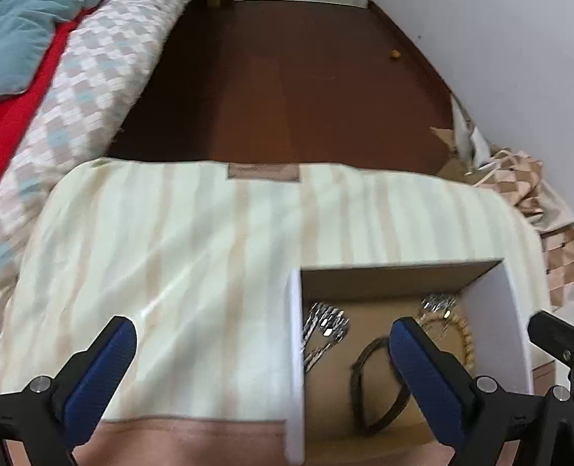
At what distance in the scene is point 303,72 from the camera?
120.2 cm

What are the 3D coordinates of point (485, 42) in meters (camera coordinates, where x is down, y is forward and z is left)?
(-0.711, 0.831, -0.777)

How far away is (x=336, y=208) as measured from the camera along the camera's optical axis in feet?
0.976

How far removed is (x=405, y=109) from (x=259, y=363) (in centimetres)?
121.7

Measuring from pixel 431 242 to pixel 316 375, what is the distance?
175 mm

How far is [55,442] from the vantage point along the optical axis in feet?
0.130

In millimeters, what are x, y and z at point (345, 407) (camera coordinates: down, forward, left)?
(137, 214, -49)

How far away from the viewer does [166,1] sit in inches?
24.79

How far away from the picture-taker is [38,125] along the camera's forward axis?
30.4cm

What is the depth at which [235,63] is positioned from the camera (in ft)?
3.953

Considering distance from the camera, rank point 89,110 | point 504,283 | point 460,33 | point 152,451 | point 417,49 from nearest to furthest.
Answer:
point 152,451
point 504,283
point 89,110
point 460,33
point 417,49

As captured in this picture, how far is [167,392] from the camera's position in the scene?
19.8cm

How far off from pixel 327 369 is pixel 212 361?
9.1 cm

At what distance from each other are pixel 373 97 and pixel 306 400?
121.7cm

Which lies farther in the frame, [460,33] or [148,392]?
[460,33]

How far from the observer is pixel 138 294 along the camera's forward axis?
0.237 metres

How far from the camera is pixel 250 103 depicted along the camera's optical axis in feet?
3.491

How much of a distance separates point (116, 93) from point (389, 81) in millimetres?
1218

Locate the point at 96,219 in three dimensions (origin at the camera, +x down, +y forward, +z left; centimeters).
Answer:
(-1.3, 27.1, 19.3)

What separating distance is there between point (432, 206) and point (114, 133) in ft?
1.479

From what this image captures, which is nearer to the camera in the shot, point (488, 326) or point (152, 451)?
point (152, 451)

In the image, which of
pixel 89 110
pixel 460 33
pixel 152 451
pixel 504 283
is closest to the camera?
pixel 152 451

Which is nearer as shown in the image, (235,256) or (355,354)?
(355,354)
